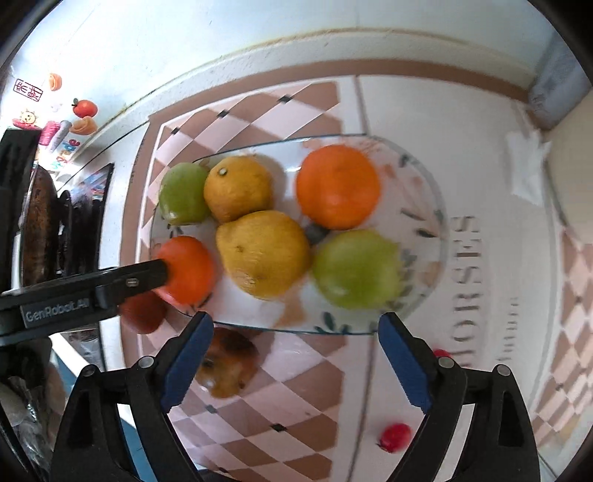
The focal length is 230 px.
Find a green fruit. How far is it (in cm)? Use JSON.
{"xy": [356, 269], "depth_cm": 13.4}
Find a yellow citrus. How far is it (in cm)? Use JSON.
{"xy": [263, 254], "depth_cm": 13.7}
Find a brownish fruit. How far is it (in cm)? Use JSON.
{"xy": [228, 365], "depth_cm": 15.0}
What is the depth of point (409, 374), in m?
0.074
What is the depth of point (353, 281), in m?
0.135
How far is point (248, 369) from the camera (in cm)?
16.2
